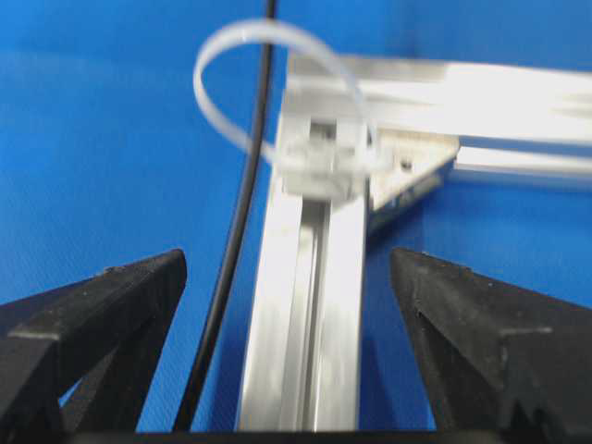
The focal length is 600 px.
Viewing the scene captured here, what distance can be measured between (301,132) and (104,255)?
75 millimetres

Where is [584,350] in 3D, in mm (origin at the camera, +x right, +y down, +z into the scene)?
(41, 17, 84)

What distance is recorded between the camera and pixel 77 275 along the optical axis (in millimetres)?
192

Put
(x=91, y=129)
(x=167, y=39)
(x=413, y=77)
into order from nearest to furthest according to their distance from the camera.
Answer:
(x=413, y=77), (x=91, y=129), (x=167, y=39)

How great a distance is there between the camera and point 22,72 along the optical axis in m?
0.23

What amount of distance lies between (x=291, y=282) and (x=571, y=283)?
3.71 inches

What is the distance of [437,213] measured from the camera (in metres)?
0.20

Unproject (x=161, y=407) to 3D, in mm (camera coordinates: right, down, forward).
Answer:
(-37, 51, 172)

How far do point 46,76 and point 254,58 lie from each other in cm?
8.1

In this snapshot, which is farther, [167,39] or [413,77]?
[167,39]

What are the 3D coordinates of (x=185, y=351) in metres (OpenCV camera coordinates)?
(-0.032, 0.037, 0.180)

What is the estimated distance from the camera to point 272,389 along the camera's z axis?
145 millimetres

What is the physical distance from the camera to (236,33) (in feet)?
0.43

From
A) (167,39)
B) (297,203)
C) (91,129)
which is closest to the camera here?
(297,203)

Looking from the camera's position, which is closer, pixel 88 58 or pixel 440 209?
pixel 440 209

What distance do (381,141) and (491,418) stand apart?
9.6 centimetres

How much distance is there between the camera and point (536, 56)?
239 mm

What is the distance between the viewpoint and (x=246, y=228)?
0.654ft

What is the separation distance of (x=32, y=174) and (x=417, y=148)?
132mm

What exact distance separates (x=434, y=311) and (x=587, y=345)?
38 mm

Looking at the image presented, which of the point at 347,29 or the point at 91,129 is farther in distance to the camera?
the point at 347,29

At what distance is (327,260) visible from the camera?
6.40 inches

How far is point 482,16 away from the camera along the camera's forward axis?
250mm
